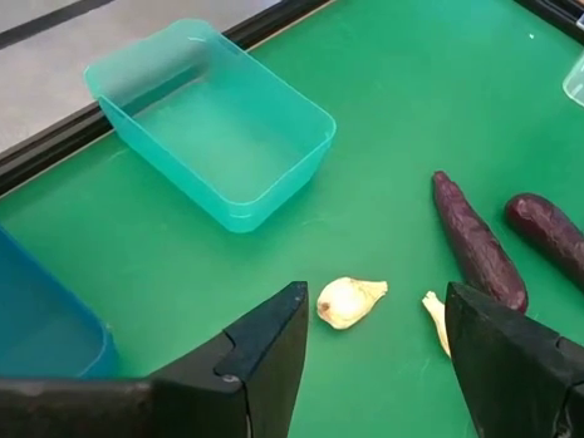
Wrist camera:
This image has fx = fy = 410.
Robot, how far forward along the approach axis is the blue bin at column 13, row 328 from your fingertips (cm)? Around 14.2 centimeters
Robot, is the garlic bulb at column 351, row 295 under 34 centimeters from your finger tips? Yes
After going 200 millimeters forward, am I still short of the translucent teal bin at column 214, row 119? Yes
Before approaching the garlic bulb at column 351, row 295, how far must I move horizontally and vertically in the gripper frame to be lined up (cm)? 0.2 centimeters to the right, 10.0 centimeters down
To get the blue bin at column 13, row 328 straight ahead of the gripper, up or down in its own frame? Down
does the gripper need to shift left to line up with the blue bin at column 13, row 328 Yes
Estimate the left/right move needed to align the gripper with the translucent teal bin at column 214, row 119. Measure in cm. 13.0 centimeters to the left
